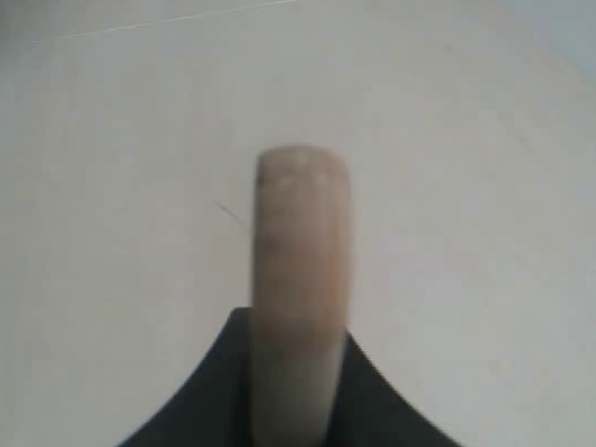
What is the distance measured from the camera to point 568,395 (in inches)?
12.34

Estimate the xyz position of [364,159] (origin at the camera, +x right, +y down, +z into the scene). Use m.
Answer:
(0.057, -0.054, 0.468)

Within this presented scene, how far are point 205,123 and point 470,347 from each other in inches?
12.53

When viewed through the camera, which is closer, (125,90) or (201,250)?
(201,250)

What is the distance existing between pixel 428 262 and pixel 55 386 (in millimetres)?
254

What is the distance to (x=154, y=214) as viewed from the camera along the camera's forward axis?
443mm

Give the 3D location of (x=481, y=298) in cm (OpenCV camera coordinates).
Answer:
(11.8, 4.8, 36.2)

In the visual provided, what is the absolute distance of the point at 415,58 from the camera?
1.884 ft

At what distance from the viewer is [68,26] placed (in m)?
0.71

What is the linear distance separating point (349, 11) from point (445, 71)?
17.8cm

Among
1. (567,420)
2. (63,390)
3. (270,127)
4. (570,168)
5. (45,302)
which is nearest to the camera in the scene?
(567,420)

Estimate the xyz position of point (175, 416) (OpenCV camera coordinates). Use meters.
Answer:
(-0.017, 0.027, 0.077)

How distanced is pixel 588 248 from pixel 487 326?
0.325 ft

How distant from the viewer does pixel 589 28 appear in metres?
0.56

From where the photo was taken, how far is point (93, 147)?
0.51 m

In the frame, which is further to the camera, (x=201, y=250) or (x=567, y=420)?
(x=201, y=250)

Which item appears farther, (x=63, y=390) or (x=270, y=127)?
(x=270, y=127)

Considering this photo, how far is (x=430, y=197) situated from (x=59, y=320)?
0.28m

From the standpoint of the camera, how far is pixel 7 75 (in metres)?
0.63

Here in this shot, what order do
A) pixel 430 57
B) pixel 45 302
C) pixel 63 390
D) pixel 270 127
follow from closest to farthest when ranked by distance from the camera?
pixel 63 390 → pixel 45 302 → pixel 270 127 → pixel 430 57

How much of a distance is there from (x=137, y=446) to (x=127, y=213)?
0.40m

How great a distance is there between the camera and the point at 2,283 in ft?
1.33

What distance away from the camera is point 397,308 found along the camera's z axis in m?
0.36
